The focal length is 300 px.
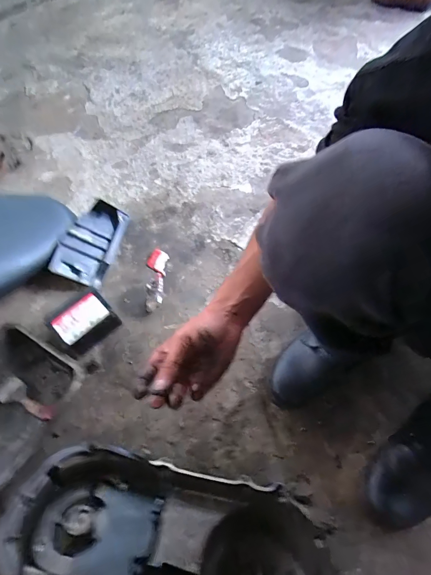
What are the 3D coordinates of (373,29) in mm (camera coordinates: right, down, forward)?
(592, -966, 1143)

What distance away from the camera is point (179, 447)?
514 millimetres

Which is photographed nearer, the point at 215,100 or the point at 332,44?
the point at 215,100

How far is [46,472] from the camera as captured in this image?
0.45 m

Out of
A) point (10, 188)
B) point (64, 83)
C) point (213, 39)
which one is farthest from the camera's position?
point (213, 39)

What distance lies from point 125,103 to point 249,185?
1.914ft

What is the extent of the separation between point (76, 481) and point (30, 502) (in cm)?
6.0

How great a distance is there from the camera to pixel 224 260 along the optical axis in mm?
699

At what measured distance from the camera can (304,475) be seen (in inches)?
19.20

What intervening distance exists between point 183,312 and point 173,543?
1.218ft

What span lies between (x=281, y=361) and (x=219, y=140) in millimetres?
682

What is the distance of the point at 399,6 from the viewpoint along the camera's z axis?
1.25 m

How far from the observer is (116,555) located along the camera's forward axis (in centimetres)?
39.8

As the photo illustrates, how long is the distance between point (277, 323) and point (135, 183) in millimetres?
537

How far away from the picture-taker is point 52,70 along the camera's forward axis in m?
1.13

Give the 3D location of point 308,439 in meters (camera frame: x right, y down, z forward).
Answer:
(0.157, 0.256, 0.516)

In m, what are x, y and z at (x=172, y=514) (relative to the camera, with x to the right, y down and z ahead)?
(-0.061, 0.319, 0.430)

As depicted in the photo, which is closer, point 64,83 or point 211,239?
point 211,239

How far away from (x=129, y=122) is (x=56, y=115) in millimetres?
270

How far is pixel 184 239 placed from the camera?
737mm

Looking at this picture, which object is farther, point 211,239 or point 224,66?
point 224,66

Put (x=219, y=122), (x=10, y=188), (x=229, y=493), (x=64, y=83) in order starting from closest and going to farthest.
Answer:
(x=229, y=493) < (x=10, y=188) < (x=219, y=122) < (x=64, y=83)

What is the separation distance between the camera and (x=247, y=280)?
0.39m
